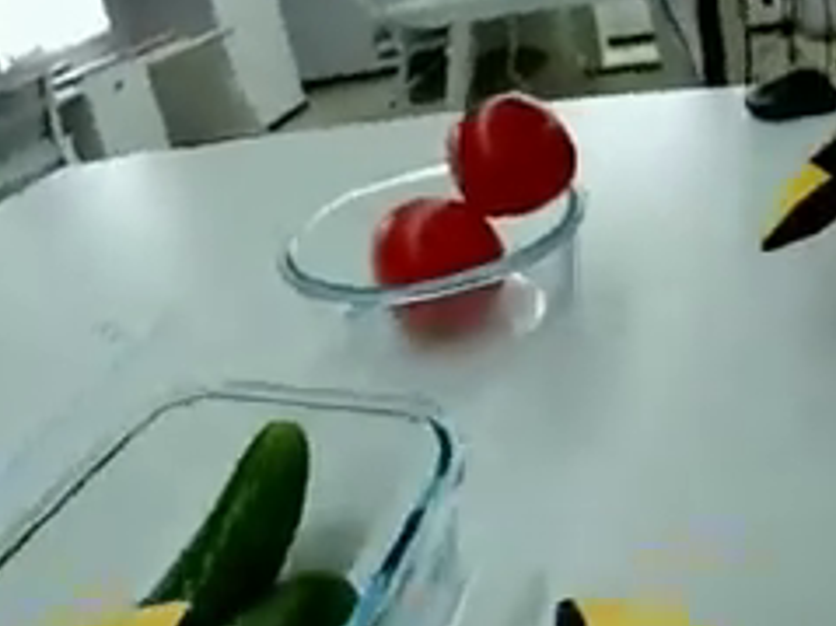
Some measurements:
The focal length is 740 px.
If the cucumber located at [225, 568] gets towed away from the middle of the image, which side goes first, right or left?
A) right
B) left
B)
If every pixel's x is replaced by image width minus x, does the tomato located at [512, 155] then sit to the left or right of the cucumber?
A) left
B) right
A)
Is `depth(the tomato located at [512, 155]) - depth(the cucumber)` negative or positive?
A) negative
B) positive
B)
